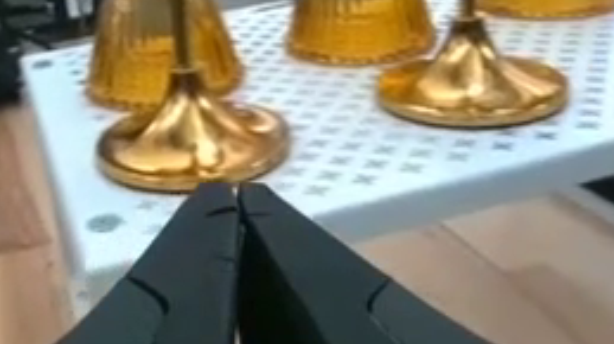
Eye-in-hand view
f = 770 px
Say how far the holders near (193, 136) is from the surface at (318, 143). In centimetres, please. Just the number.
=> 4.5
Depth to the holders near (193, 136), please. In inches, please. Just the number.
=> 9.7
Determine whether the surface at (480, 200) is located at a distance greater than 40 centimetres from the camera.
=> no
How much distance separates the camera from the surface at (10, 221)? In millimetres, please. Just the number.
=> 505
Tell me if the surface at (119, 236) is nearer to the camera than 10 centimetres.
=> no
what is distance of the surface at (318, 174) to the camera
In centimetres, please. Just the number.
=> 24.7
